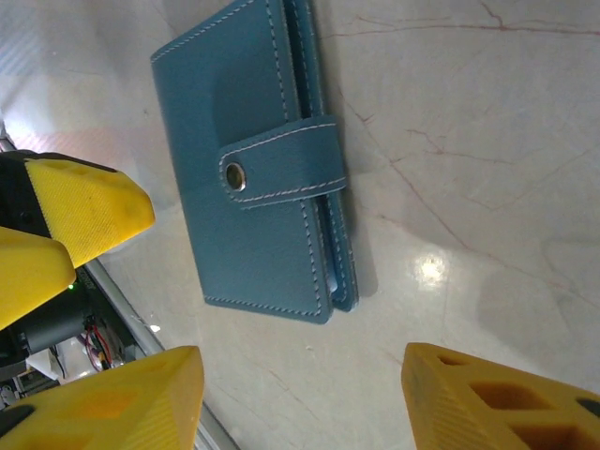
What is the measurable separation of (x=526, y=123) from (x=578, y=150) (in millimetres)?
11

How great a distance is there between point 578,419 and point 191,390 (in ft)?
0.247

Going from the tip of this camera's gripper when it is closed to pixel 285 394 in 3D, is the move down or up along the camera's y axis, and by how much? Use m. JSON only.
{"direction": "down", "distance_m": 0.047}

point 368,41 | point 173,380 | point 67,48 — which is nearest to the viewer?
point 173,380

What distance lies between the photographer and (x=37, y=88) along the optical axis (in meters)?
0.325

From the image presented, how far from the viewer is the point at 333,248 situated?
117 millimetres

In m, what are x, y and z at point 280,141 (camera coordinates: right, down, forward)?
(-0.004, -0.025, 0.107)

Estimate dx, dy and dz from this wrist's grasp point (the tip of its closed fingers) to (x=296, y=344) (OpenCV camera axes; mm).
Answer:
(-1, 17, 68)

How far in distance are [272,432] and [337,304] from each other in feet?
0.393

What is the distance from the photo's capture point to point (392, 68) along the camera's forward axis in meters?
0.096

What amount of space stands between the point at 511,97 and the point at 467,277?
4.6 centimetres

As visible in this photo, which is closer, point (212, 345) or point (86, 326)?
point (212, 345)

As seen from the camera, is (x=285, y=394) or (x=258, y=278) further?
(x=285, y=394)

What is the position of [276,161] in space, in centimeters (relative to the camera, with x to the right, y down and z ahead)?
(-0.6, -1.9, 11.0)

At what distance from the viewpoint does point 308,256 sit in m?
0.117

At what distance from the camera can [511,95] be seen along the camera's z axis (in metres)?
0.080

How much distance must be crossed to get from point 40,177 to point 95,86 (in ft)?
0.305

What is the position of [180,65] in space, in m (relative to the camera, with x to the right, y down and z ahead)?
(-0.042, -0.059, 0.134)

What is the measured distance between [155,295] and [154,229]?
5.9 centimetres

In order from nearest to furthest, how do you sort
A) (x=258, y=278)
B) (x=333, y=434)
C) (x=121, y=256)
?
(x=258, y=278) → (x=333, y=434) → (x=121, y=256)

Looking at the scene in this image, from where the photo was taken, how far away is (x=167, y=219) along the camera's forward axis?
0.215 m

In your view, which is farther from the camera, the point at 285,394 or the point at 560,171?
the point at 285,394

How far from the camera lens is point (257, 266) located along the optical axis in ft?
0.435

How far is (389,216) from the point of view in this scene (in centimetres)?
11.0

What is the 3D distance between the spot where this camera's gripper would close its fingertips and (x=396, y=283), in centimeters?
4.1

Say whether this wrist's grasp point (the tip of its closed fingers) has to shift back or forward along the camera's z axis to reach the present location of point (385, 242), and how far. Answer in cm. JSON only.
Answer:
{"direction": "forward", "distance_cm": 2.0}

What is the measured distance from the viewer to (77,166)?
7.10 inches
